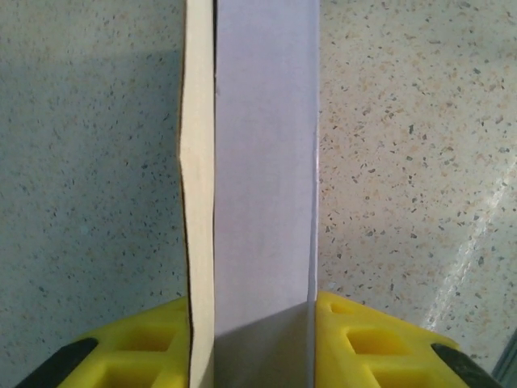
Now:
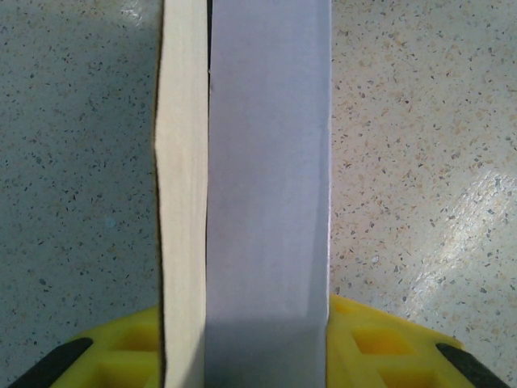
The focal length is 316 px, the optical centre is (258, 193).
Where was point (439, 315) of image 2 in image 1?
[375, 267]
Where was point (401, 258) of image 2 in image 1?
[330, 218]
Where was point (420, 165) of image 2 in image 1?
[334, 127]
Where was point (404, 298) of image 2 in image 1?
[339, 256]
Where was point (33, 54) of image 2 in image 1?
[8, 102]
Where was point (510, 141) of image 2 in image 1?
[417, 87]
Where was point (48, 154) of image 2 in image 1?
[31, 182]
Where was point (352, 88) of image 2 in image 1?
hidden
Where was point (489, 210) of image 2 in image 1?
[407, 157]
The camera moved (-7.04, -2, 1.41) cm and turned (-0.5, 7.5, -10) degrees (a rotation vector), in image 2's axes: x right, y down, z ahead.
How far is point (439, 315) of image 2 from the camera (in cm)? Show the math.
Same point in image 1: (375, 267)
Lens distortion: small
With the camera's turn undone = (375, 267) rotated by (0.5, -7.5, 10) degrees = (316, 276)
Parallax in x = 316 - 439 = -123 px
Pixels from centre = 316 - 258 = 58 px
Depth = (focal length * move right - pixels from centre * move ahead) / parallax = (316 * (-7.04) - 58 * 1.41) / (-123) = (-2224.64 - 81.78) / (-123) = -2306.42 / (-123) = 18.8 cm
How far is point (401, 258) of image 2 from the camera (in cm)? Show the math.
Same point in image 1: (330, 218)
Lens distortion: small
With the camera's turn undone = (330, 218) rotated by (0.5, -7.5, 10) degrees = (283, 223)
Parallax in x = 283 - 401 = -118 px
Pixels from centre = 283 - 258 = 25 px
Depth = (focal length * move right - pixels from centre * move ahead) / parallax = (316 * (-7.04) - 25 * 1.41) / (-118) = (-2224.64 - 35.25) / (-118) = -2259.89 / (-118) = 19.2 cm
